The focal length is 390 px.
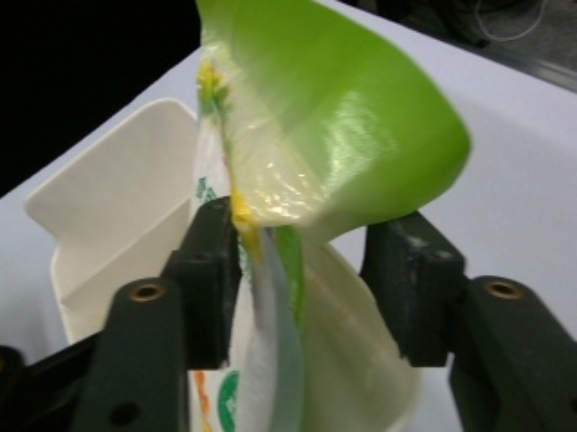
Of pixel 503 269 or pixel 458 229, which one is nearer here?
pixel 503 269

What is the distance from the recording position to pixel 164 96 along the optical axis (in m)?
0.423

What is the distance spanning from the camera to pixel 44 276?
34.3cm

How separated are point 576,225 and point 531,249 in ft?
0.089

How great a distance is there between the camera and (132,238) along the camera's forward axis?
0.298 m

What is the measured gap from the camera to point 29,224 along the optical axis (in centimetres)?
38.4

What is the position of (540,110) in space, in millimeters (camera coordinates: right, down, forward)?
(169, -71, 265)

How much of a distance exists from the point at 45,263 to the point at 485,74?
1.318 feet

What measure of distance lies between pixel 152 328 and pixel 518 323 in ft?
0.190

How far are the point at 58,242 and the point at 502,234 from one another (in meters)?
0.287

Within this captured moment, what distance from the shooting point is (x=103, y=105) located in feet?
3.682

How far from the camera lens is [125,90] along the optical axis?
3.698ft

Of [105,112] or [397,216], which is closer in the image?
[397,216]

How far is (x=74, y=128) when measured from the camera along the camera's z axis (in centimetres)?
112.4

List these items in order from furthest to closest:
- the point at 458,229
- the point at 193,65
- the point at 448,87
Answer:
the point at 193,65 > the point at 448,87 > the point at 458,229

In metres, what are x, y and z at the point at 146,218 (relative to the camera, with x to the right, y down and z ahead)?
(-0.108, 0.002, 0.296)

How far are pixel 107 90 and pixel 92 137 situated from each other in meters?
0.786

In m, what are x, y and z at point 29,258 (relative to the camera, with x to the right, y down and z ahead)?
(-0.242, 0.040, 0.360)

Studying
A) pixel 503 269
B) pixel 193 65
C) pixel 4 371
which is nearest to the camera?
pixel 4 371

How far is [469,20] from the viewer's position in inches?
51.13

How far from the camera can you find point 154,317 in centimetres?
6.3

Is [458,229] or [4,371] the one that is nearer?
[4,371]
